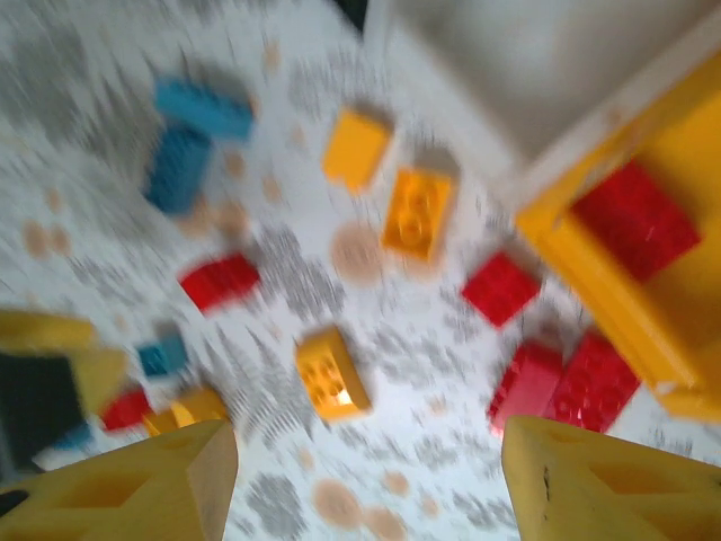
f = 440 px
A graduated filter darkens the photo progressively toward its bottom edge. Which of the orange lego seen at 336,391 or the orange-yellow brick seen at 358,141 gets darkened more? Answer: the orange lego
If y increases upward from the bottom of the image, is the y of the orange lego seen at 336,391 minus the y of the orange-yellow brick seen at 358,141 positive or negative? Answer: negative
